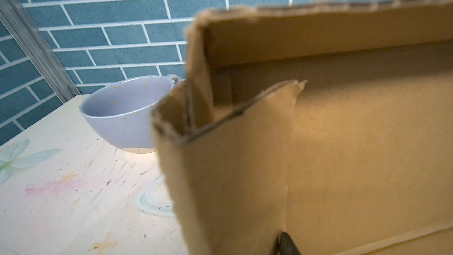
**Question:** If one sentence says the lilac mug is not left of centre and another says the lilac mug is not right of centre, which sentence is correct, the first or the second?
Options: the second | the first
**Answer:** the second

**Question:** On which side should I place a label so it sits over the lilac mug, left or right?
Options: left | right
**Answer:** left

